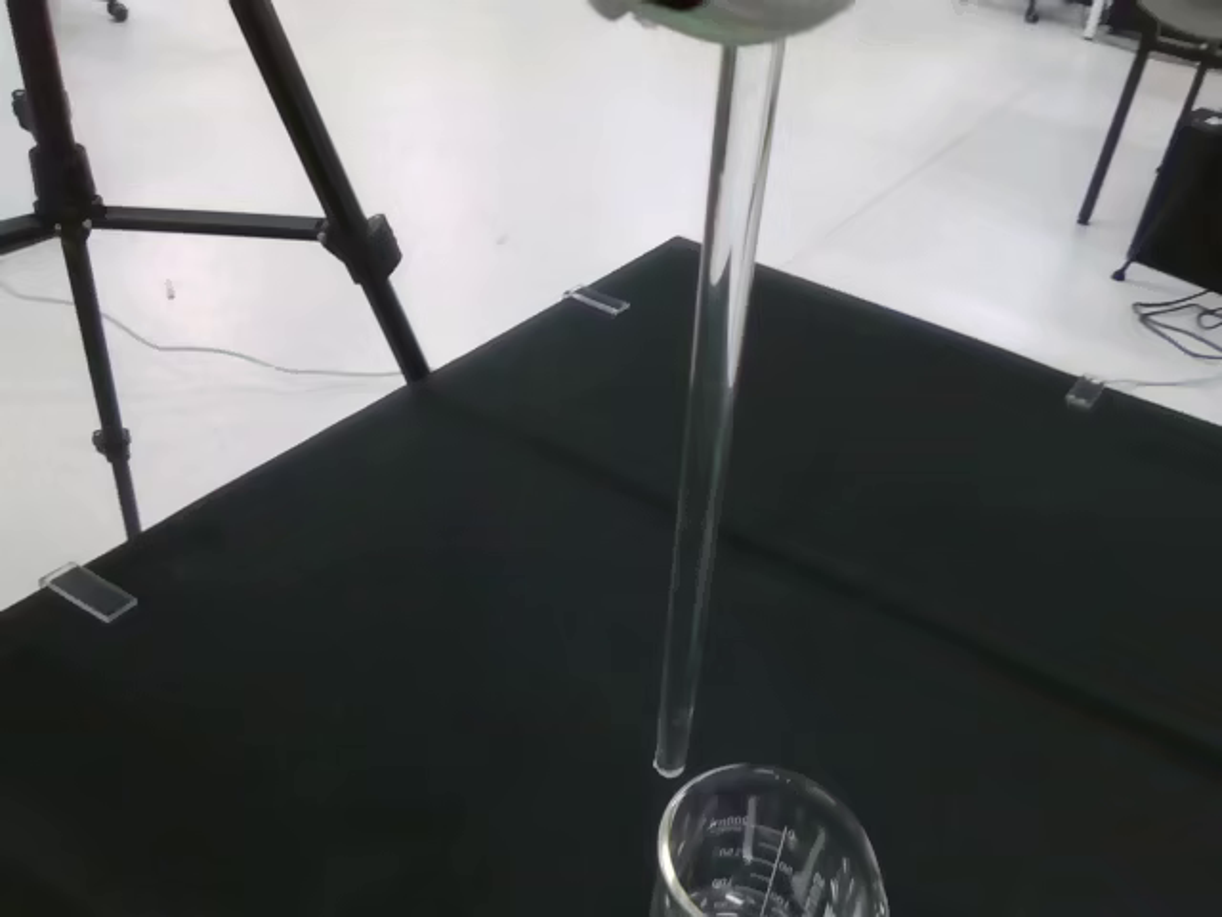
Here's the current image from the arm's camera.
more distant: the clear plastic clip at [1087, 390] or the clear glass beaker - the clear plastic clip
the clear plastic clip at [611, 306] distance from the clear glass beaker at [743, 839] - 0.54 m
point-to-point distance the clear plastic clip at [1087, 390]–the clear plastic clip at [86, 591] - 0.66 m
